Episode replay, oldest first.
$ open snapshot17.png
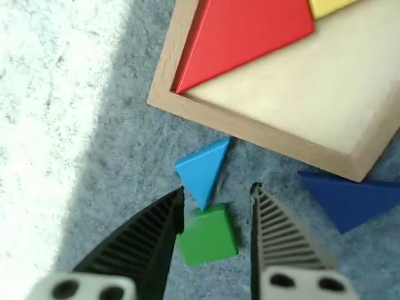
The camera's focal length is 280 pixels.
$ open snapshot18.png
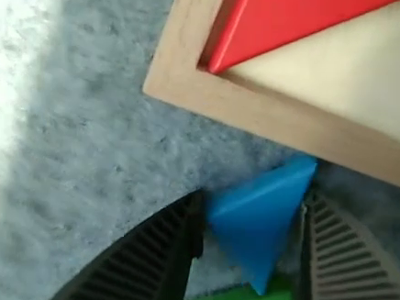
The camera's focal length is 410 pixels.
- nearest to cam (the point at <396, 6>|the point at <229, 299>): the point at <396, 6>
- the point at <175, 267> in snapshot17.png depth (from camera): 19.6 cm
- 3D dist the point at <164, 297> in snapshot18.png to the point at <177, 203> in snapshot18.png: 2.8 cm
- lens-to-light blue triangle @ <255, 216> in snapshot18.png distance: 11.1 cm
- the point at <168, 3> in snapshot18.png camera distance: 9.5 cm
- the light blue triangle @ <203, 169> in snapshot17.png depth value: 15.5 cm
